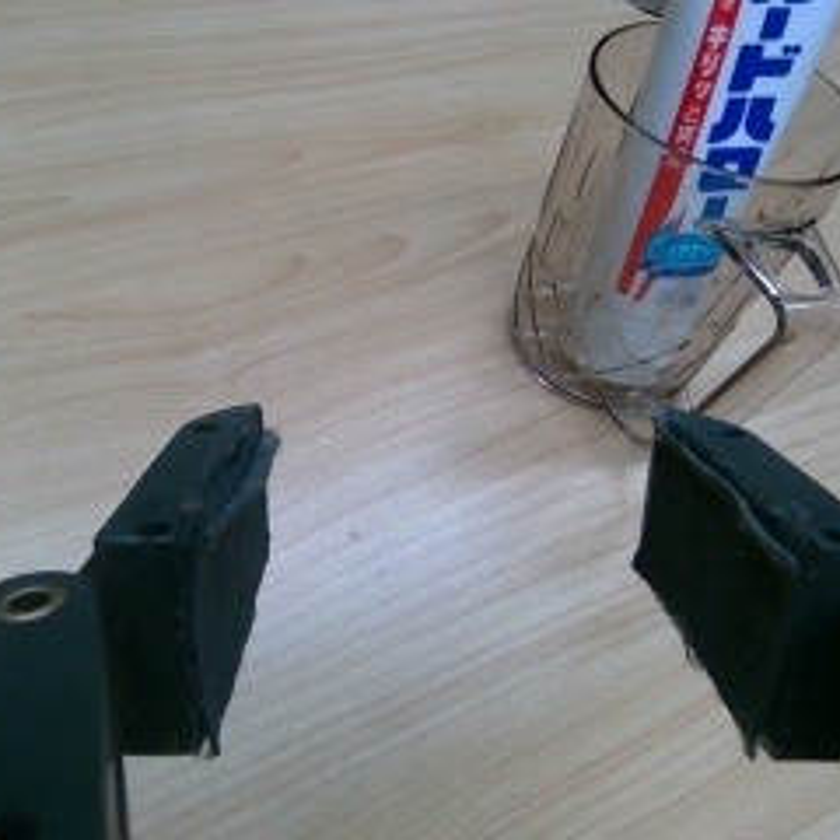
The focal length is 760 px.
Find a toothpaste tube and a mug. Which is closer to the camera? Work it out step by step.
Toothpaste tube: at (736, 47), depth ≈ 19.8 cm
Mug: at (614, 358), depth ≈ 24.4 cm
Comparison: 19.8 < 24.4
Answer: toothpaste tube
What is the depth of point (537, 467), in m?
0.248
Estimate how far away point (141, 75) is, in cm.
34.5
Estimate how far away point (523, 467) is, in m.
0.247
